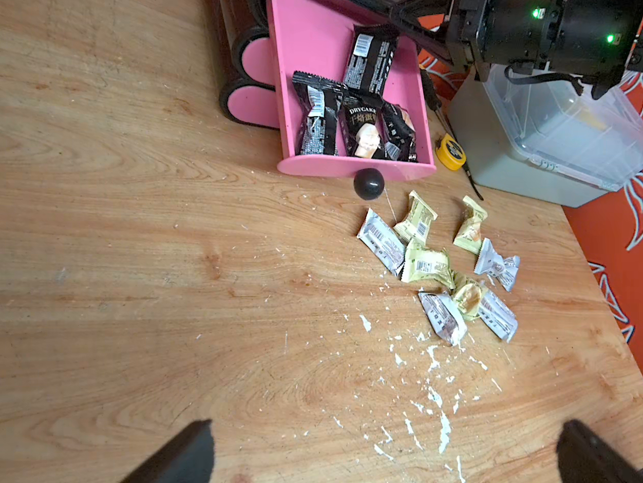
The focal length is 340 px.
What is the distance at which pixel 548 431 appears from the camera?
411 mm

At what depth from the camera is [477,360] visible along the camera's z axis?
1.369 ft

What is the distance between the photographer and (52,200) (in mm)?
311

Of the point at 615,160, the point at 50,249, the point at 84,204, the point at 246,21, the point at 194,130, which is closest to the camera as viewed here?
the point at 50,249

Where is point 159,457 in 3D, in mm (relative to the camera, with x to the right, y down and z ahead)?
(-35, 46, 86)

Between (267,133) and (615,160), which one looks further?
(615,160)

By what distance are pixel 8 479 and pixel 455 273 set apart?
0.43 metres

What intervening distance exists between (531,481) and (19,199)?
1.817ft

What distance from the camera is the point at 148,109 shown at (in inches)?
15.21

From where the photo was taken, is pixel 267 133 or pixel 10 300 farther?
pixel 267 133

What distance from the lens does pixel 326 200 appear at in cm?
43.4

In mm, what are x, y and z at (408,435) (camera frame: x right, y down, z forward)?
(88, 181, 334)

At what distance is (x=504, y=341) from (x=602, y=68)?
34.3 cm

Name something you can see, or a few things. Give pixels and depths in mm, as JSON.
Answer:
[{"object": "yellow tape measure", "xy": [449, 153], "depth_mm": 584}]

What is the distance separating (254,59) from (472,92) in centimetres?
42.7

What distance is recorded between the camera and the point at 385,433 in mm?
326

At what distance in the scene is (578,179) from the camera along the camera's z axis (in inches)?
24.43

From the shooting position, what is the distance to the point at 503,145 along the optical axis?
53.8 cm
